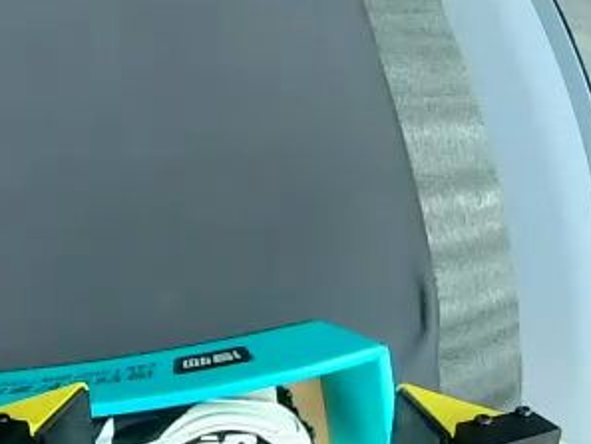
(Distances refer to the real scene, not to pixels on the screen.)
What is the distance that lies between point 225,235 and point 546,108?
0.658 metres

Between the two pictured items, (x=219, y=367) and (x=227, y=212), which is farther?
(x=227, y=212)

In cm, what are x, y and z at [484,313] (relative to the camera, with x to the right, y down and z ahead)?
(21.9, 10.2, 44.0)

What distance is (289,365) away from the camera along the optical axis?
9.74 inches

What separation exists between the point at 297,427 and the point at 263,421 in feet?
0.084

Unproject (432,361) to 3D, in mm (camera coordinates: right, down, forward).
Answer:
(149, 145, 414)

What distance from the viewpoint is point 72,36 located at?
35.5 cm

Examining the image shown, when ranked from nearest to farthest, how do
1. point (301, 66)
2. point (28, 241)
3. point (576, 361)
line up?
point (28, 241), point (301, 66), point (576, 361)

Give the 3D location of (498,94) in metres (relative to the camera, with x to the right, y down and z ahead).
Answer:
(0.432, -0.266, 0.785)

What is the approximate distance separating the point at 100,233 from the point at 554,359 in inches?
33.83

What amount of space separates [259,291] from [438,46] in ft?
1.187

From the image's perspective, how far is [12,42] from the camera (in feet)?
1.105

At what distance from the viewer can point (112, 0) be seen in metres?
0.370

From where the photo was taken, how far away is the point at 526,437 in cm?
7.0

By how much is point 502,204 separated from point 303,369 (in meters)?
0.352

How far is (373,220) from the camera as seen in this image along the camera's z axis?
41.2cm

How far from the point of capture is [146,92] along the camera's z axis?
369 millimetres

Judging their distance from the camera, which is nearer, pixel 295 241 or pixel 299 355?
pixel 299 355

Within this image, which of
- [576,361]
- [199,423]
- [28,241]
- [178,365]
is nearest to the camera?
[199,423]

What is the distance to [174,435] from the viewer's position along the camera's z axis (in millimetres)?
253

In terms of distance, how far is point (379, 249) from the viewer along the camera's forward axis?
41.0 cm

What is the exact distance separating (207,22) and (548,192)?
0.676 m
